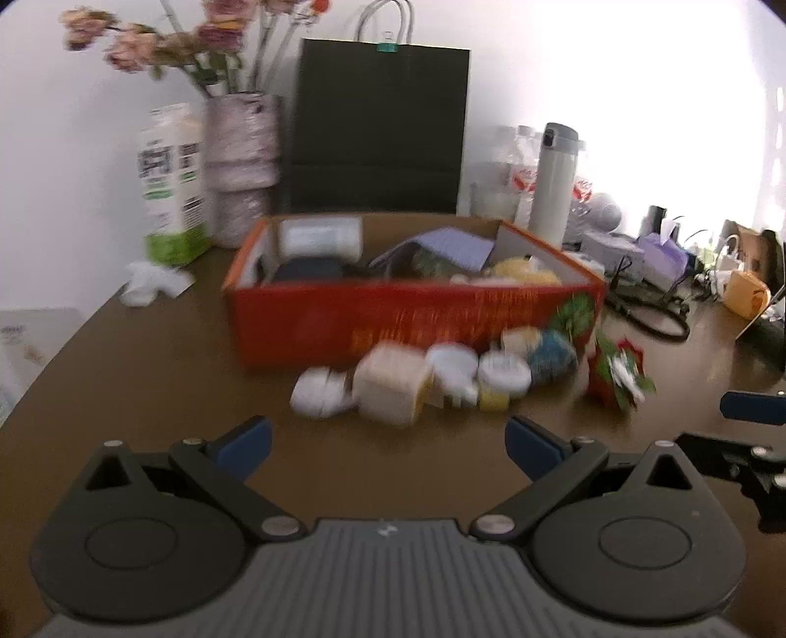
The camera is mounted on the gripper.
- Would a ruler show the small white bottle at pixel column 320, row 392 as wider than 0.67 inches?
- yes
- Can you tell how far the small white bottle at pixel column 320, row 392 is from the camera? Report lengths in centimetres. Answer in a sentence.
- The z-distance from the camera to the small white bottle at pixel column 320, row 392 is 22.9 centimetres.
